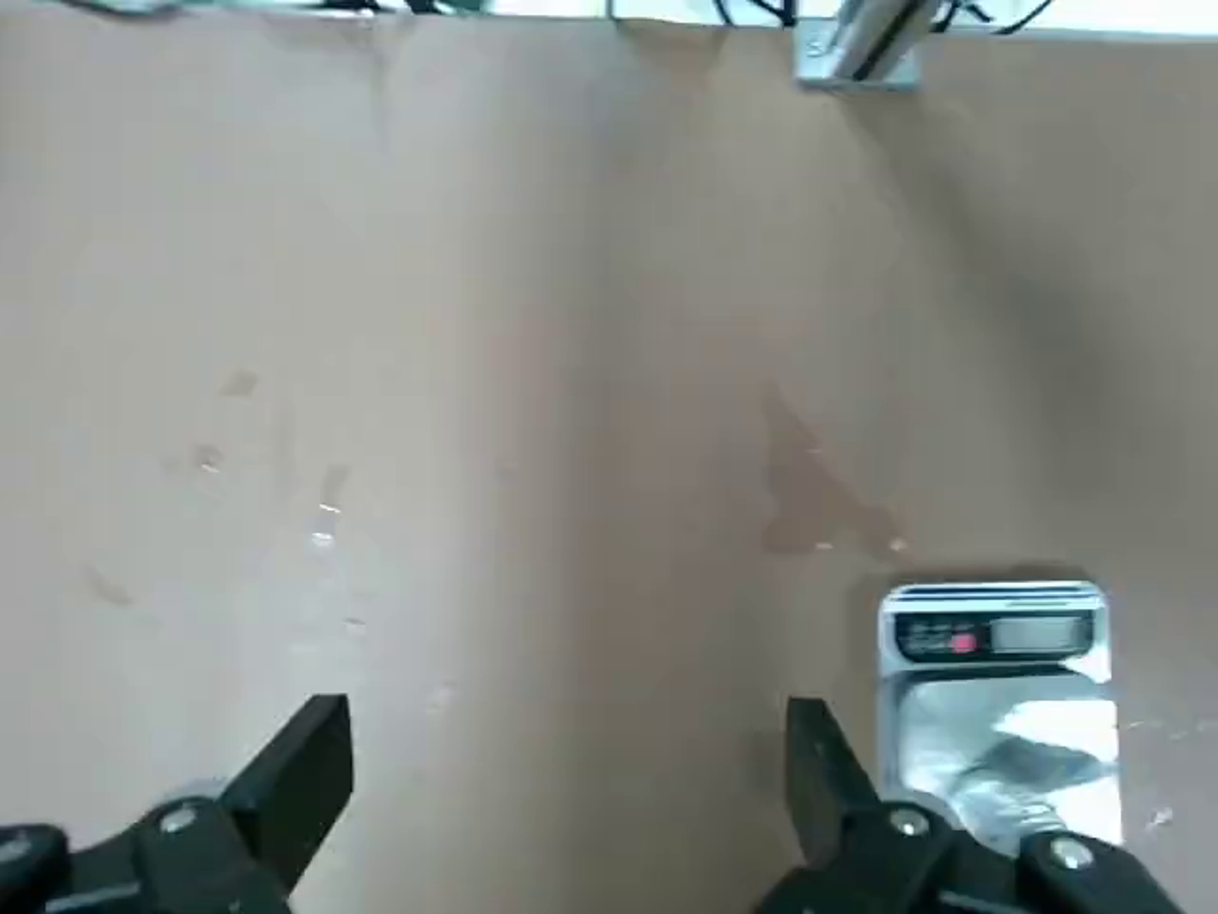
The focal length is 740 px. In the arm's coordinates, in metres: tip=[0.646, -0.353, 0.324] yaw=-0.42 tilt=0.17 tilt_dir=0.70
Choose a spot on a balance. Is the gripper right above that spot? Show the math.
Balance: at (994, 703)
Going straight down, the gripper lands at: (570, 561)
Gap right in the image ≈ 0.264 m
Gap up in the image ≈ -0.090 m
Image right, in the arm's axes = (cos(yaw), sin(yaw)) = (cos(-0.42), sin(-0.42)) = (0.913, -0.408)
Image up, in the arm's axes = (-sin(yaw), cos(yaw)) = (0.408, 0.913)
Move = gap right × image right + gap up × image up = 0.264 × (0.913, -0.408) + (-0.090) × (0.408, 0.913) = (0.204, -0.190) m
Target = tip + move = (0.646, -0.353) + (0.204, -0.190) = (0.850, -0.543) m
Distance to move = √(0.204² + (-0.190)²) = 0.279 m
Lined up (within 0.02 m)? 0.279 ≥ 0.02, so no
